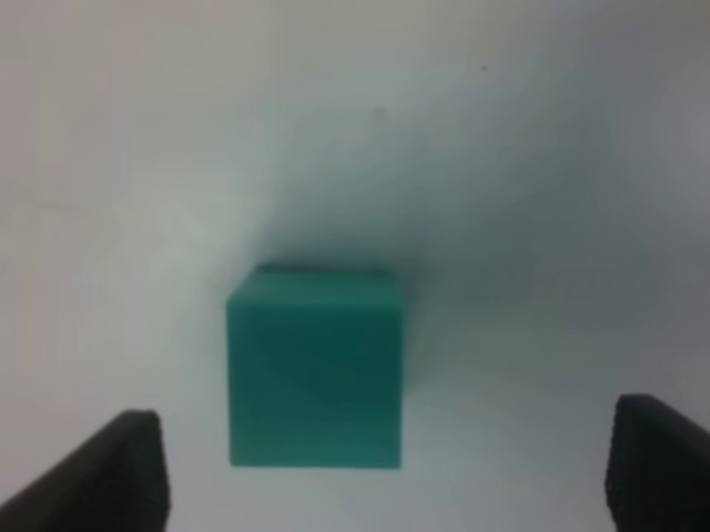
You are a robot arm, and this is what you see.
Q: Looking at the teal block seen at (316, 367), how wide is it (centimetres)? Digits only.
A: 3.9
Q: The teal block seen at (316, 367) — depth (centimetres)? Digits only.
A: 15.3
